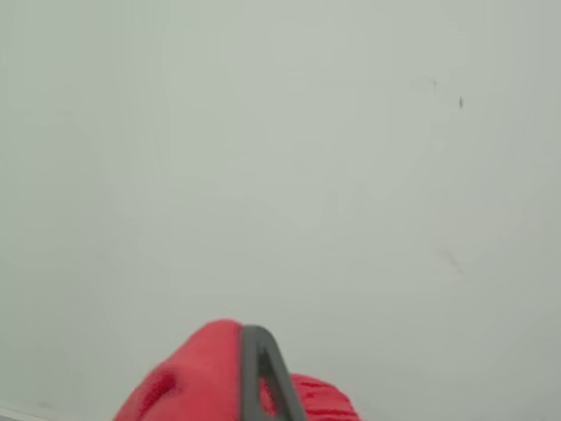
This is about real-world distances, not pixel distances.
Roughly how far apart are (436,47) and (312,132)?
138 millimetres

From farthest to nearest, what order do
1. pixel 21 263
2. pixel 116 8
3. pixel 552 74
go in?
1. pixel 21 263
2. pixel 116 8
3. pixel 552 74

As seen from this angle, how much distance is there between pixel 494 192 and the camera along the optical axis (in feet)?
1.87

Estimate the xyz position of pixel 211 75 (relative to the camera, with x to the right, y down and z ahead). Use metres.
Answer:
(-0.076, -0.140, 0.621)

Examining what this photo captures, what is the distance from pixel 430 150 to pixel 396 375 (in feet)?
0.85

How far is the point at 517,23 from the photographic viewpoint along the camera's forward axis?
534 millimetres

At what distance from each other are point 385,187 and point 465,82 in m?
0.12

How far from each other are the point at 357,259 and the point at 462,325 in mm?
133

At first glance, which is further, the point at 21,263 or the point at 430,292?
the point at 21,263

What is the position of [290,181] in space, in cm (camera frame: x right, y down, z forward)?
(0.9, -3.0, 62.5)

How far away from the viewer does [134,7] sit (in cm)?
62.6

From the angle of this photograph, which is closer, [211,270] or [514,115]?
[514,115]

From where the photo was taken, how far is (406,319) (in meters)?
0.63

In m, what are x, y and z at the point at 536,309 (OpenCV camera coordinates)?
(0.262, 0.102, 0.588)

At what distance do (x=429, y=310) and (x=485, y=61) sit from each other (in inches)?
9.94

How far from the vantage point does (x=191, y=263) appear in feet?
2.25

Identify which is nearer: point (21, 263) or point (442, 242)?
point (442, 242)

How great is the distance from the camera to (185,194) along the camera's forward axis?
0.66 metres

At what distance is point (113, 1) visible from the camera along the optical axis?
0.63 metres

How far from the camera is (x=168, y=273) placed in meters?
0.70

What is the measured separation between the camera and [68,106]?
0.68 meters

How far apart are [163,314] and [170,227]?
0.395ft

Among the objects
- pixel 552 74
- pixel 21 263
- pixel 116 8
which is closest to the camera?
pixel 552 74
